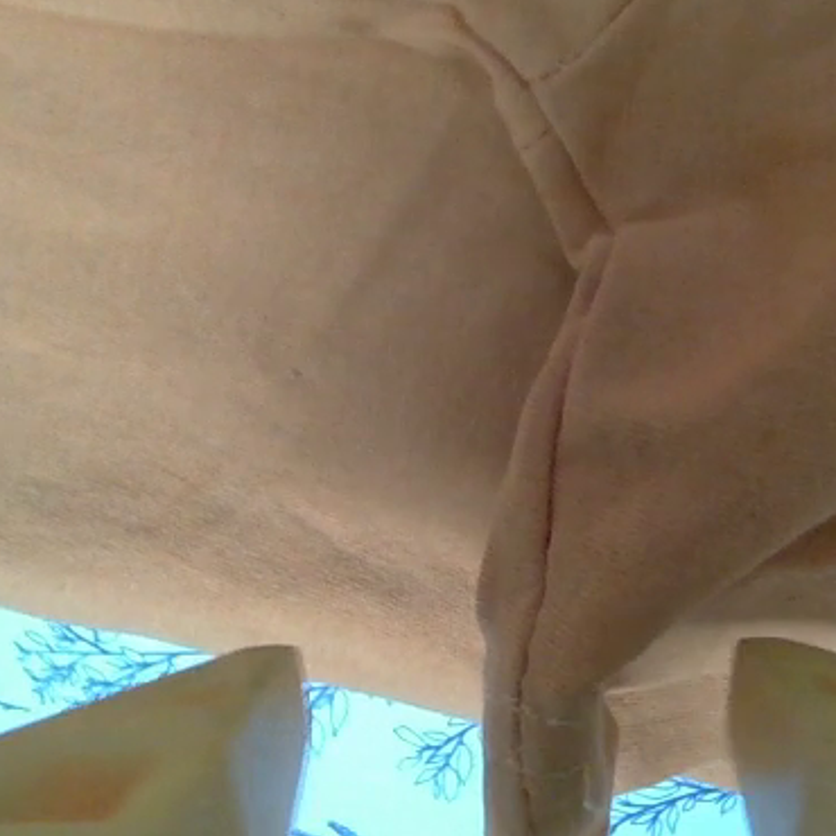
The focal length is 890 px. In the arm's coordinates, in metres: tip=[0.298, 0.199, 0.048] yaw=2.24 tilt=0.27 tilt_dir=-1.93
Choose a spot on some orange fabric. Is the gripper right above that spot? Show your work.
Orange fabric: pixel (233, 145)
Going straight down, the gripper lands at: (524, 659)
Error right in the image ≈ -0.042 m
Error up in the image ≈ 0.056 m
Image right, in the arm's axes = (cos(yaw), sin(yaw)) = (cos(2.24), sin(2.24)) = (-0.620, 0.784)
Image up, in the arm's axes = (-sin(yaw), cos(yaw)) = (-0.784, -0.620)
Move = error right × image right + error up × image up = -0.042 × (-0.620, 0.784) + 0.056 × (-0.784, -0.620) = (-0.018, -0.068) m
New position = tip + move = (0.298, 0.199) + (-0.018, -0.068) = (0.280, 0.131) m
Length of the move = √((-0.018)² + (-0.068)²) = 0.070 m
Lined up (within 0.02 m)? 0.070 ≥ 0.02, so no
